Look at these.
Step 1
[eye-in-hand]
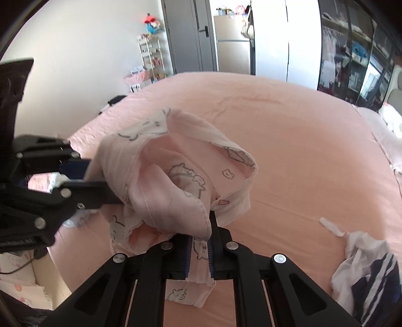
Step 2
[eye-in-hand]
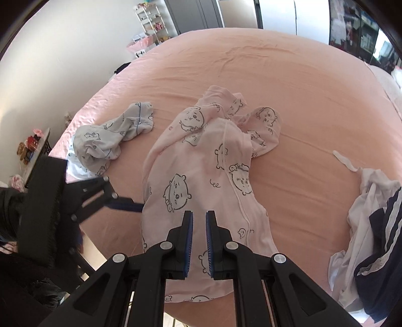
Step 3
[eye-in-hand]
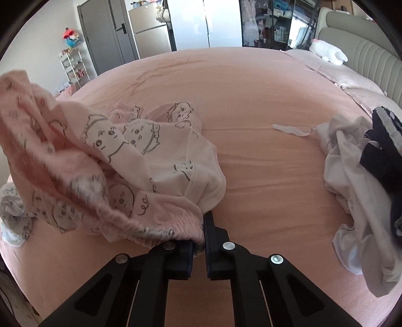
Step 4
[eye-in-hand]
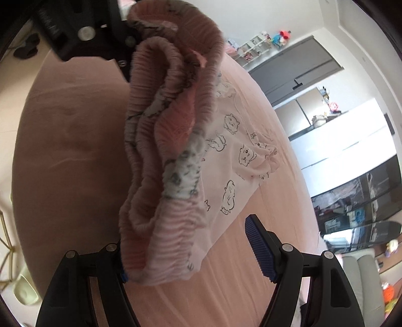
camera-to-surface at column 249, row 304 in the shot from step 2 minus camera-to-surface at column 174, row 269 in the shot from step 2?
-0.02 m
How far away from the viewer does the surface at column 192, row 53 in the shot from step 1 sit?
2.11 m
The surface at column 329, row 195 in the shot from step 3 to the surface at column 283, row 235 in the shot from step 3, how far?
0.09 m
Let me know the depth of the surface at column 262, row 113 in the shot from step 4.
0.65 m
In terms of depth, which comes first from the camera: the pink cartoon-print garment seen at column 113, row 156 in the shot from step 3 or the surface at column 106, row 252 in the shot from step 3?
The pink cartoon-print garment seen at column 113, row 156 in the shot from step 3
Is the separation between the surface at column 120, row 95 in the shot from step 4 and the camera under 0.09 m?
No
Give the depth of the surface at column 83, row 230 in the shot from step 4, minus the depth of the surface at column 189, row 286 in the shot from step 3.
-0.03 m
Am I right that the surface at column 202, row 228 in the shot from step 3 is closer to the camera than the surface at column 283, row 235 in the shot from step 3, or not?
Yes
